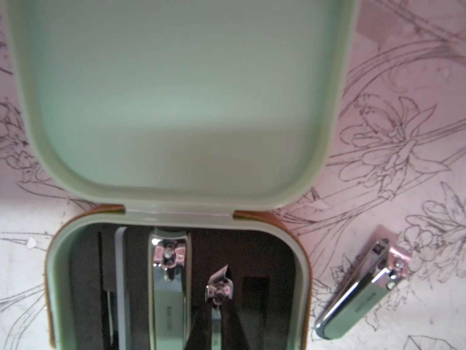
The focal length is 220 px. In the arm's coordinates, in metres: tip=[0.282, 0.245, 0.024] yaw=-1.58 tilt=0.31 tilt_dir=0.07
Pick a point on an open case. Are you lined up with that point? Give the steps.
Open case: pixel (302, 268)
Spot straight below the gripper: (217, 309)
Gap right in the image ≈ 0.035 m
Gap up in the image ≈ 0.021 m
Image right, in the arm's axes = (cos(yaw), sin(yaw)) = (cos(-1.58), sin(-1.58)) = (-0.009, -1.000)
Image up, in the arm's axes = (-sin(yaw), cos(yaw)) = (1.000, -0.009)
Move = gap right × image right + gap up × image up = 0.035 × (-0.009, -1.000) + 0.021 × (1.000, -0.009) = (0.021, -0.035) m
Target = tip + move = (0.282, 0.245) + (0.021, -0.035) = (0.303, 0.210) m
Distance to move = √(0.021² + (-0.035)²) = 0.041 m
Lined up (within 0.02 m)? 0.041 ≥ 0.02, so no
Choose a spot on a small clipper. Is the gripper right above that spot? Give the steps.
Small clipper: pixel (218, 287)
Spot straight below the gripper: (217, 309)
Gap right in the image ≈ 0.000 m
Gap up in the image ≈ 0.009 m
Image right, in the arm's axes = (cos(yaw), sin(yaw)) = (cos(-1.58), sin(-1.58)) = (-0.009, -1.000)
Image up, in the arm's axes = (-sin(yaw), cos(yaw)) = (1.000, -0.009)
Move = gap right × image right + gap up × image up = 0.000 × (-0.009, -1.000) + 0.009 × (1.000, -0.009) = (0.009, 0.000) m
Target = tip + move = (0.282, 0.245) + (0.009, 0.000) = (0.291, 0.245) m
Distance to move = √(0.009² + 0.000²) = 0.009 m
Lined up (within 0.02 m)? 0.009 < 0.02, so yes
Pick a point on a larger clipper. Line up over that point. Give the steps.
Larger clipper: pixel (168, 302)
Spot straight below the gripper: (217, 309)
Gap right in the image ≈ -0.022 m
Gap up in the image ≈ 0.004 m
Image right, in the arm's axes = (cos(yaw), sin(yaw)) = (cos(-1.58), sin(-1.58)) = (-0.009, -1.000)
Image up, in the arm's axes = (-sin(yaw), cos(yaw)) = (1.000, -0.009)
Move = gap right × image right + gap up × image up = -0.022 × (-0.009, -1.000) + 0.004 × (1.000, -0.009) = (0.004, 0.022) m
Target = tip + move = (0.282, 0.245) + (0.004, 0.022) = (0.286, 0.267) m
Distance to move = √(0.004² + 0.022²) = 0.022 m
Lined up to begin with (within 0.02 m)? 0.022 ≥ 0.02, so no
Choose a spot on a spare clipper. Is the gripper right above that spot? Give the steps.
Spare clipper: pixel (360, 291)
Spot straight below the gripper: (217, 309)
Gap right in the image ≈ 0.066 m
Gap up in the image ≈ 0.006 m
Image right, in the arm's axes = (cos(yaw), sin(yaw)) = (cos(-1.58), sin(-1.58)) = (-0.009, -1.000)
Image up, in the arm's axes = (-sin(yaw), cos(yaw)) = (1.000, -0.009)
Move = gap right × image right + gap up × image up = 0.066 × (-0.009, -1.000) + 0.006 × (1.000, -0.009) = (0.005, -0.066) m
Target = tip + move = (0.282, 0.245) + (0.005, -0.066) = (0.287, 0.179) m
Distance to move = √(0.005² + (-0.066)²) = 0.066 m
Lined up (within 0.02 m)? 0.066 ≥ 0.02, so no
